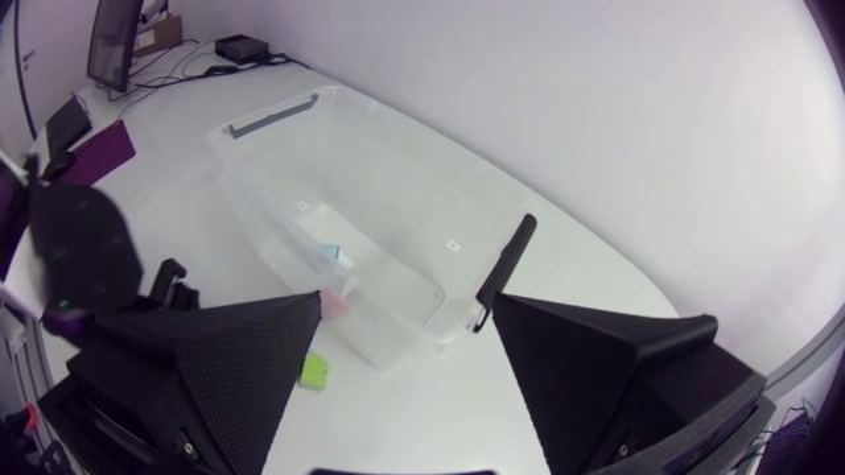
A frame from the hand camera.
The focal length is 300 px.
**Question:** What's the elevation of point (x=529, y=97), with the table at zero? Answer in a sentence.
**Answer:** Relative to the table, the height of point (x=529, y=97) is 7 inches.

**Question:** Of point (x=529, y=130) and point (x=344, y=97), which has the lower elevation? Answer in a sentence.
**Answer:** The one that's lower is point (x=529, y=130).

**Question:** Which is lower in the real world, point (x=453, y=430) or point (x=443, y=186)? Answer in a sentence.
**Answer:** The one that's lower is point (x=453, y=430).

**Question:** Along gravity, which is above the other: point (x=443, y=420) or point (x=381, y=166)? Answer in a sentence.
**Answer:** Of point (x=443, y=420) and point (x=381, y=166), point (x=381, y=166) is higher.

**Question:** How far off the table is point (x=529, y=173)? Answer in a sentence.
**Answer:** Point (x=529, y=173) is 1 inch above the table.

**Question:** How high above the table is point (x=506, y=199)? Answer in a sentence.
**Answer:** Measured up from the table, point (x=506, y=199) is at 6 inches.

